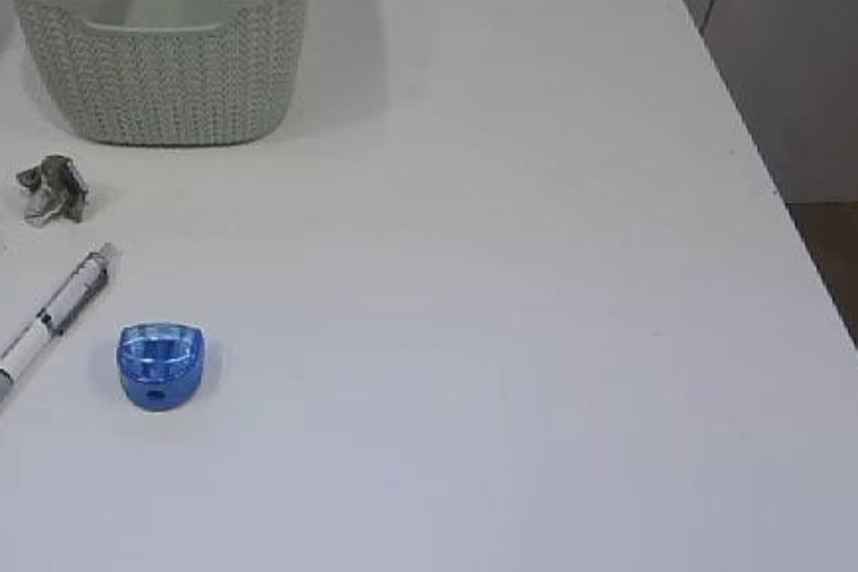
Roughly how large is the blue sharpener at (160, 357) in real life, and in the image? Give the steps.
Real size ≈ 4.0 cm
Edge pixels: (160, 324), (160, 411)
Size in pixels = 411 − 324 = 87 px
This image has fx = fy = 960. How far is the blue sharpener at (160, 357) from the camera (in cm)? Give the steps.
Distance = focal length × real size ÷ size in pixels = 960 × 4.0 ÷ 87 = 44.1 cm
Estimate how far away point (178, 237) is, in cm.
49.4
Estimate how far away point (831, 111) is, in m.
1.431
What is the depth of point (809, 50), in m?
1.354
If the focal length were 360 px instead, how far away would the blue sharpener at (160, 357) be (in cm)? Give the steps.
Distance = focal length × real size ÷ size in pixels = 360 × 4.0 ÷ 87 = 16.6 cm
